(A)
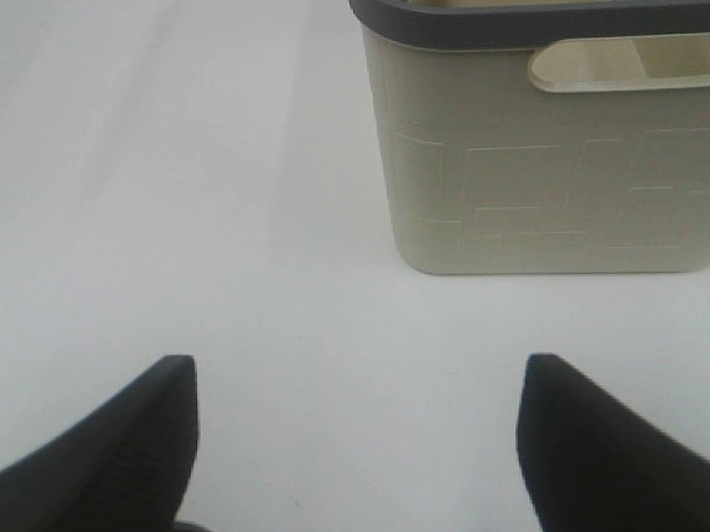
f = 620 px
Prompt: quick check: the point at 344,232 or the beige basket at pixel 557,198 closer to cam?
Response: the beige basket at pixel 557,198

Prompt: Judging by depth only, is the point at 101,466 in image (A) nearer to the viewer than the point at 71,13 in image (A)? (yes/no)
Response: yes

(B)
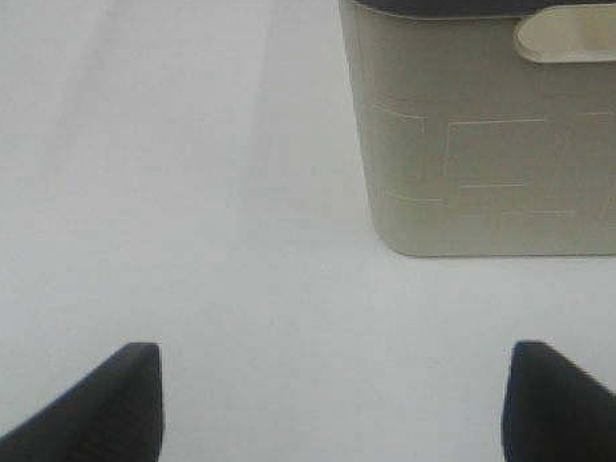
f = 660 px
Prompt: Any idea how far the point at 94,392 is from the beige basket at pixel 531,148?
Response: 287 millimetres

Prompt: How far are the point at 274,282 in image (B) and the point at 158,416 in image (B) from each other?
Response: 313 millimetres

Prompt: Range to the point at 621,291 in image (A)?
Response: 417 millimetres

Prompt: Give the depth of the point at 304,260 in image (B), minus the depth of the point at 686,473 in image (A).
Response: 361 millimetres

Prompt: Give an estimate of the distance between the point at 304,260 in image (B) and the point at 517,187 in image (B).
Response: 147 millimetres

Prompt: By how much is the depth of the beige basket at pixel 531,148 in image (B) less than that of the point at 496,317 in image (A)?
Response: 76 millimetres

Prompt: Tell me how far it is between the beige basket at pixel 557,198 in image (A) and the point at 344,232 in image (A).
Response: 163 millimetres

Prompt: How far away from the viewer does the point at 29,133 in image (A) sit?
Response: 555 millimetres

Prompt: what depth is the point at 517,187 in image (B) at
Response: 363 millimetres

